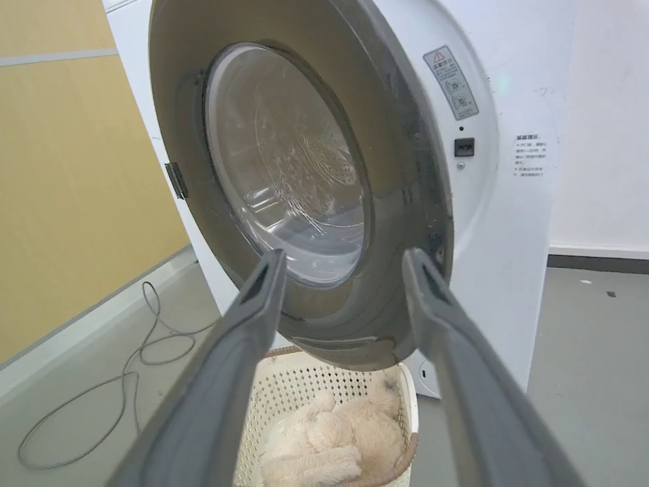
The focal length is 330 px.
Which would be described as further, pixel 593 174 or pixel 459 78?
pixel 593 174

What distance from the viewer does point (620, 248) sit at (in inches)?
31.09

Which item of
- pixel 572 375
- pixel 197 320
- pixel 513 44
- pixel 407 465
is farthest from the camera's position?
pixel 197 320

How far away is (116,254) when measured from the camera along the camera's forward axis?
1.094 meters

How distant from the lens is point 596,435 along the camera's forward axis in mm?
506

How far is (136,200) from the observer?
3.732 feet

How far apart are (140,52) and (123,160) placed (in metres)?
0.700

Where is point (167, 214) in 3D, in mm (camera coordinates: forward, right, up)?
(1236, -579, 106)

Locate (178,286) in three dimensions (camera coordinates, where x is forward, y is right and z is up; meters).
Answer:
(1.230, -0.536, -0.158)

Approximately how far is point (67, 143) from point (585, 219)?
56.12 inches

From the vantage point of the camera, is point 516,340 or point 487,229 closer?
point 487,229

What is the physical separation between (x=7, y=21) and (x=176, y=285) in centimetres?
87.7

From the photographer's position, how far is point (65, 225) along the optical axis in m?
0.963

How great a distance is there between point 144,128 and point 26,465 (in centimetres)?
97.4

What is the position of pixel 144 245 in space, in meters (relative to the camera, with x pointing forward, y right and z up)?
(1.174, -0.629, -0.009)

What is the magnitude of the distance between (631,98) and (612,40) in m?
0.127

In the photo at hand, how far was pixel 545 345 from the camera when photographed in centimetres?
67.9

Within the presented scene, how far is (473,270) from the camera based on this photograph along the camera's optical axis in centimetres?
44.0

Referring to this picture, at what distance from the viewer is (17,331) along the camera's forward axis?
0.883 meters

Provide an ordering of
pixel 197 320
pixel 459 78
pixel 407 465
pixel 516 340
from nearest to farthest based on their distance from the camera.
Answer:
pixel 459 78
pixel 407 465
pixel 516 340
pixel 197 320

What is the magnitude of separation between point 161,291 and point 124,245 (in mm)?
211

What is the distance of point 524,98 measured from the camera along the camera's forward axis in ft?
1.051

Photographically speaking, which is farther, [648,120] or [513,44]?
[648,120]
